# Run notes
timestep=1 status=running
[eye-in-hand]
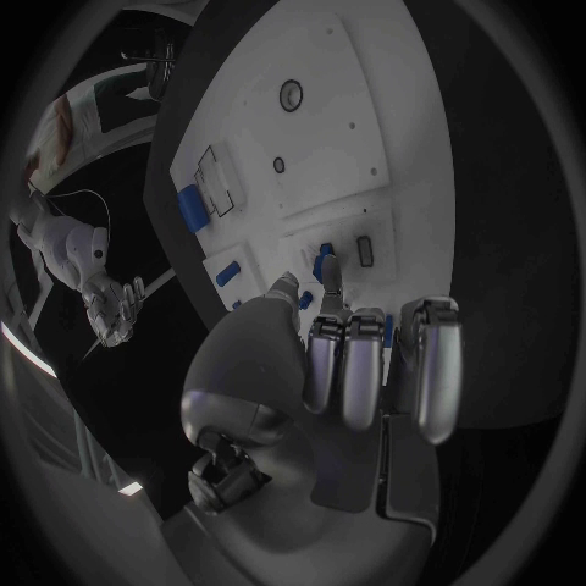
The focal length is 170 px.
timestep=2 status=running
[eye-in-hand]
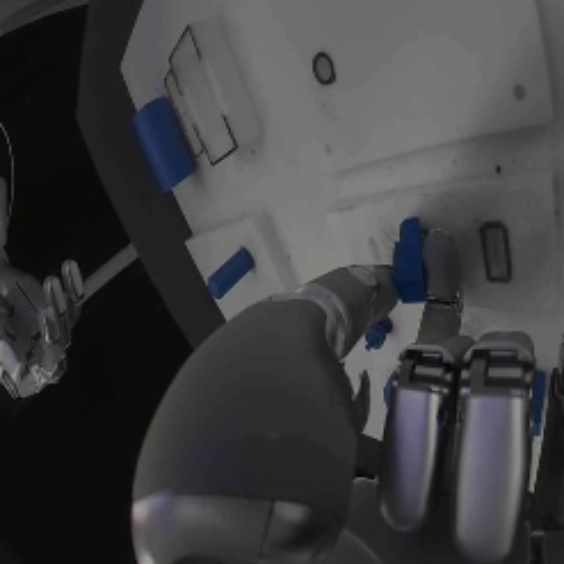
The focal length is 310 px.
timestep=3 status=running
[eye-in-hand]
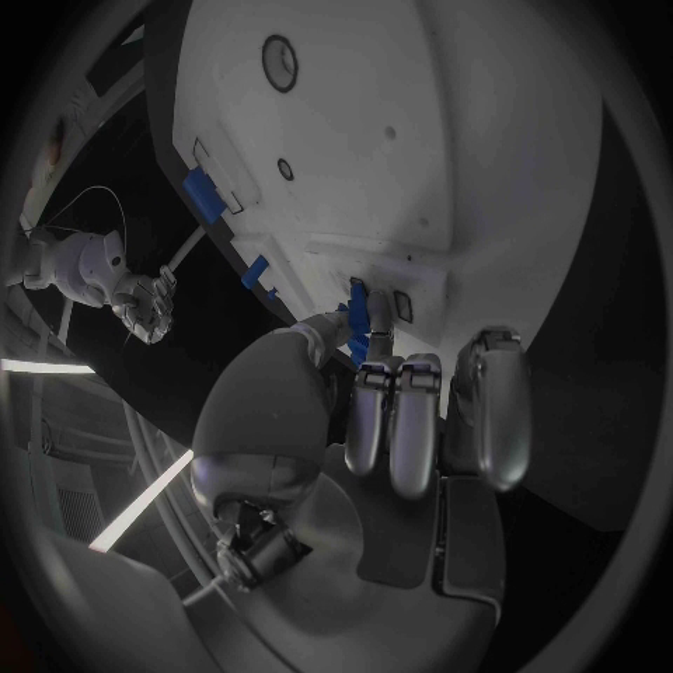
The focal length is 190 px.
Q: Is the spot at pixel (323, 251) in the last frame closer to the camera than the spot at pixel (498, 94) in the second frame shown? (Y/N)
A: N.
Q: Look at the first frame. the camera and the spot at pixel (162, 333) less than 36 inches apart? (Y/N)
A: N.
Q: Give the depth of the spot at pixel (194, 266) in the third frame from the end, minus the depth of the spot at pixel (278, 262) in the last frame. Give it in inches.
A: 7.3
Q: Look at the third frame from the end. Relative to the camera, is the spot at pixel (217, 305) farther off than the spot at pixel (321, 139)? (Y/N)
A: Y.
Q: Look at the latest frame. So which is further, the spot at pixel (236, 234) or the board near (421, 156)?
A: spot at pixel (236, 234)
